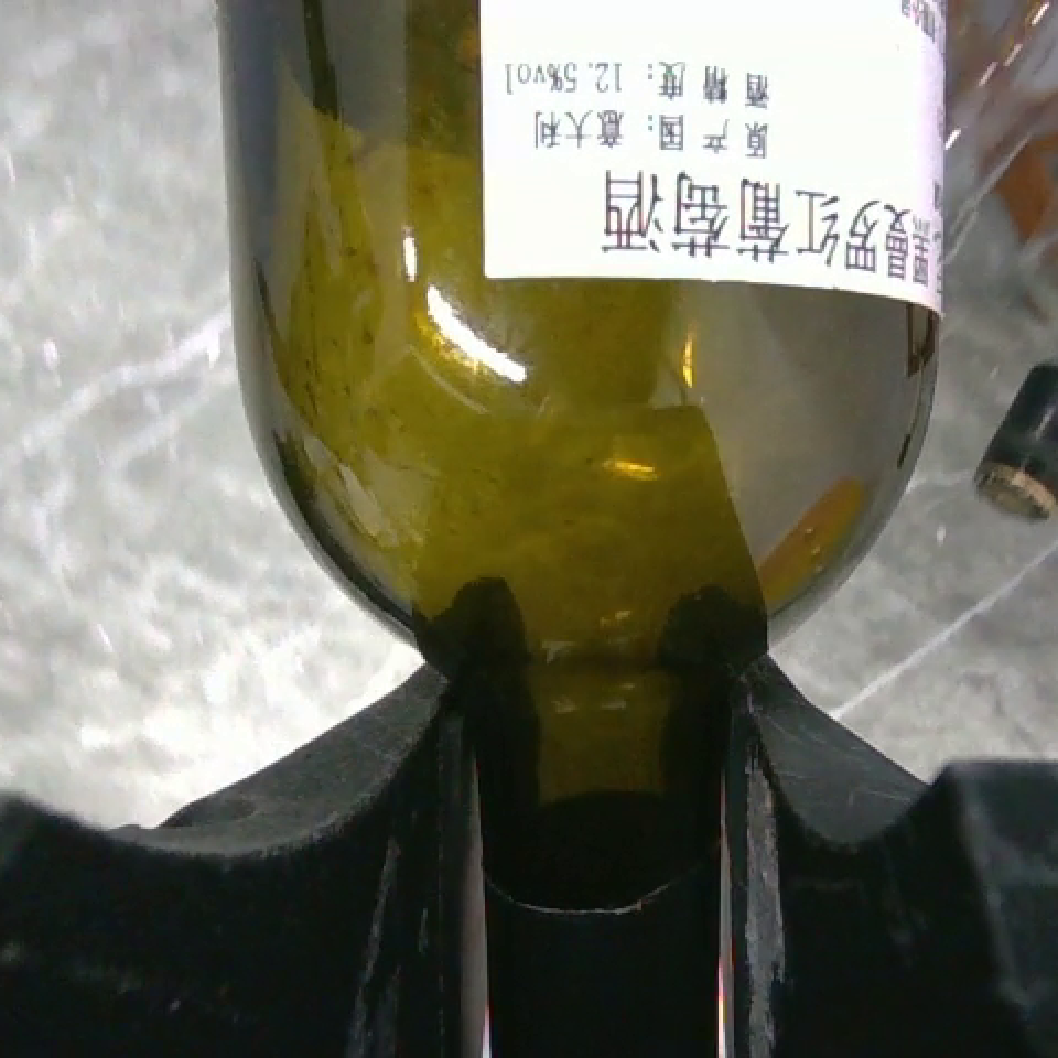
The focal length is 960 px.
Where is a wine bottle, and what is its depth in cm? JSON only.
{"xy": [589, 439], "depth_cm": 9.1}
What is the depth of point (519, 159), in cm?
8.5
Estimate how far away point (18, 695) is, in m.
0.375
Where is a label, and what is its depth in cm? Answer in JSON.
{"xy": [713, 131], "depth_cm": 8.6}
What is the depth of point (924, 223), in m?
0.102
